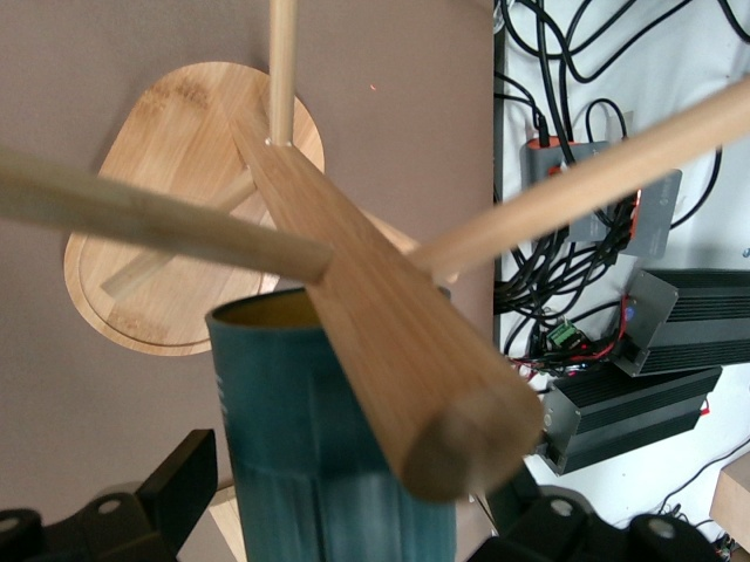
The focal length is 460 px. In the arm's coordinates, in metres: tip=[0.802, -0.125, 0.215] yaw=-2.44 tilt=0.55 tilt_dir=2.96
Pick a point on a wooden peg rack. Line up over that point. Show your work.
Wooden peg rack: pixel (350, 305)
Going straight down, the gripper lands at: (258, 241)
Offset right in the image ≈ -0.009 m (measured parallel to the ground, though from here the point appears right of the landing spot)
Offset up in the image ≈ 0.087 m (measured parallel to the ground, though from here the point appears below the landing spot)
Image right, in the arm's axes = (cos(yaw), sin(yaw)) = (cos(-2.44), sin(-2.44)) = (-0.764, -0.645)
Image up, in the arm's axes = (-sin(yaw), cos(yaw)) = (0.645, -0.764)
Move = offset right · image right + offset up · image up = -0.009 · (-0.764, -0.645) + 0.087 · (0.645, -0.764) = (0.063, -0.061) m
Goal = tip + move = (0.802, -0.125) + (0.063, -0.061) = (0.865, -0.186) m
Distance to move = √(0.063² + (-0.061)²) = 0.088 m
Lined up to begin with (within 0.02 m)? 0.088 ≥ 0.02, so no
